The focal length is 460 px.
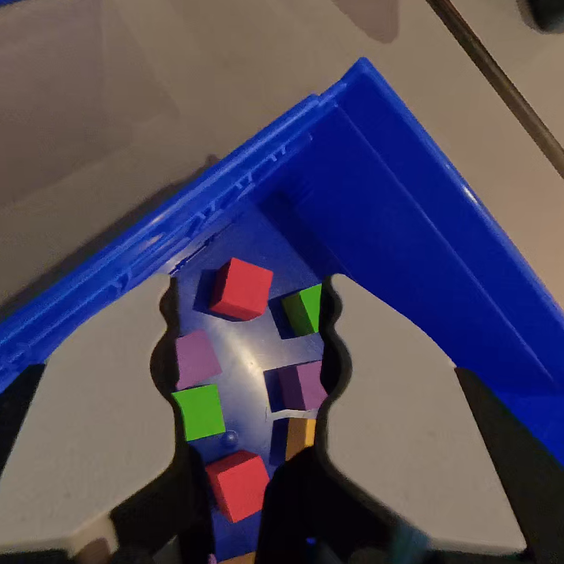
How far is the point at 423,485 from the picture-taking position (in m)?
0.070

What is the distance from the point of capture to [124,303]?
0.109 meters

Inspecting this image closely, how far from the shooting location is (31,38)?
0.852 ft

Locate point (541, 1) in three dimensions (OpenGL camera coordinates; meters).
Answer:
(0.224, 0.243, -0.443)

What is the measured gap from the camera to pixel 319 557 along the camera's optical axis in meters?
0.227

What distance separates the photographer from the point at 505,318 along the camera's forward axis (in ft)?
0.834

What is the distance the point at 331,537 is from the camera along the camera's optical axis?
7.4 cm

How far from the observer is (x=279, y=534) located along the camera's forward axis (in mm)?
239

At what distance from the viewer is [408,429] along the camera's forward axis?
0.080m

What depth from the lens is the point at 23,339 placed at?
0.496ft

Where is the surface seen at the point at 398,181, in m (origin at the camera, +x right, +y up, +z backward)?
(0.057, 0.049, -0.244)
